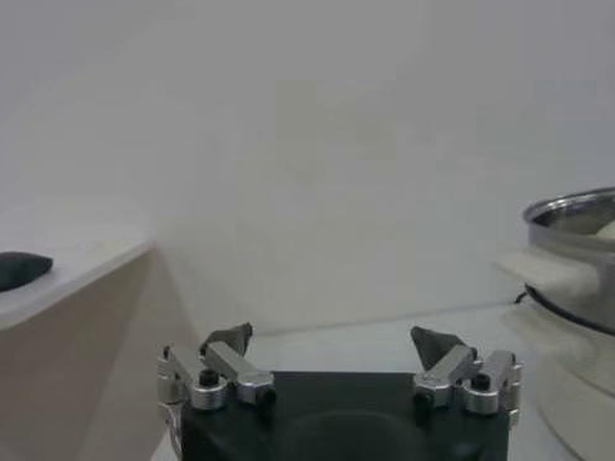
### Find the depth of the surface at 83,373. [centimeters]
~80.5 centimeters

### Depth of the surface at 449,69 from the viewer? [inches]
~25.0 inches

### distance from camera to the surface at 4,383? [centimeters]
~82.2 centimeters

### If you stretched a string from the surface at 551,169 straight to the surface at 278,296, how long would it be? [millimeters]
~505 millimeters

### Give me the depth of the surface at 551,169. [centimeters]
~65.9 centimeters

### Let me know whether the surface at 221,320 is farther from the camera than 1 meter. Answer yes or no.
no

